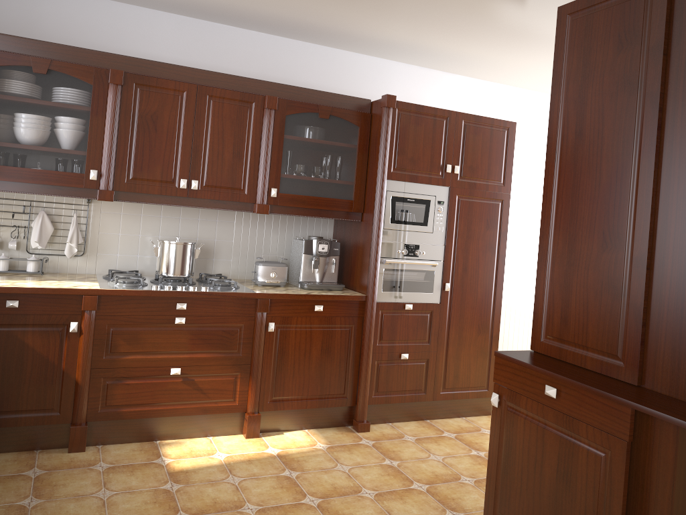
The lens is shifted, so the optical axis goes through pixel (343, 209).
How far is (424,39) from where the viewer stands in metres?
3.76

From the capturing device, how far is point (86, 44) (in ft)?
11.4

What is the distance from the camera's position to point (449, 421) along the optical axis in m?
3.88

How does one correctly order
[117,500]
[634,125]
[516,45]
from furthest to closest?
[516,45], [117,500], [634,125]

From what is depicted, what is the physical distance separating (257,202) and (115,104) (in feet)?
3.03

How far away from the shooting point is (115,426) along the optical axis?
10.1 feet

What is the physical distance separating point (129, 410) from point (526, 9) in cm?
295

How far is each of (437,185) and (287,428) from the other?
176 cm

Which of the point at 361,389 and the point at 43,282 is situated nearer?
the point at 43,282

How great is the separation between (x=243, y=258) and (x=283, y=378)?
2.84 feet

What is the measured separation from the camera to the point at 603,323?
208cm

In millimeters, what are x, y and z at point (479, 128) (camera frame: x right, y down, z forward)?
(910, -545, 3954)

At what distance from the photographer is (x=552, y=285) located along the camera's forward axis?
2.32 m

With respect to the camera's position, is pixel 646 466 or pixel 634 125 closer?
pixel 646 466

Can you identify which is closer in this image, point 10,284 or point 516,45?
point 10,284

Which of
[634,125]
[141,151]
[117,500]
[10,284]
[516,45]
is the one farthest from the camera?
[516,45]

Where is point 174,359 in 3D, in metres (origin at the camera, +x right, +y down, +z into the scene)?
(-0.90, 0.80, 3.16)

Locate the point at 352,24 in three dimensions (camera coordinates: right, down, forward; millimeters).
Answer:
(55, -1126, 3597)

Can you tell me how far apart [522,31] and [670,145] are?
1.75m

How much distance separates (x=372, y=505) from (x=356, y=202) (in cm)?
173

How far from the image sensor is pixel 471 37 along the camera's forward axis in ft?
12.0

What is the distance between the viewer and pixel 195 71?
3.31 meters

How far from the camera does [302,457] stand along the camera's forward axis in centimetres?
310
